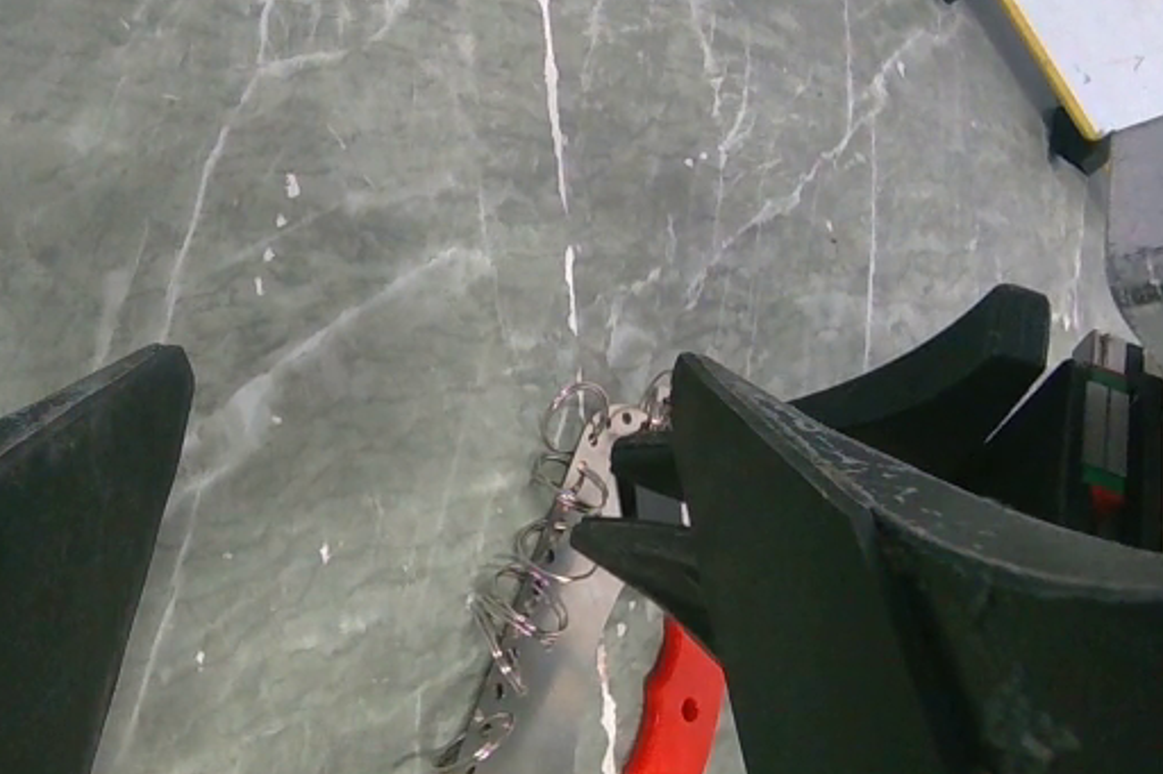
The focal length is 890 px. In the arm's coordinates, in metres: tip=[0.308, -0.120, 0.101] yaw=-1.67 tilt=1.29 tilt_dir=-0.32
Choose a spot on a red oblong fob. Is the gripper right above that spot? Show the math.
Red oblong fob: pixel (684, 684)
Spot straight below the gripper: (252, 443)
Gap right in the picture ≈ 0.148 m
Gap up in the picture ≈ -0.063 m
Picture right, in the arm's axes = (cos(yaw), sin(yaw)) = (cos(-1.67), sin(-1.67)) = (-0.099, -0.995)
Picture up, in the arm's axes = (-sin(yaw), cos(yaw)) = (0.995, -0.099)
Move = gap right · picture right + gap up · picture up = 0.148 · (-0.099, -0.995) + (-0.063) · (0.995, -0.099) = (-0.077, -0.141) m
New position = tip + move = (0.308, -0.120) + (-0.077, -0.141) = (0.231, -0.261) m
Distance to move = √((-0.077)² + (-0.141)²) = 0.161 m
Lined up (within 0.02 m)? 0.161 ≥ 0.02, so no
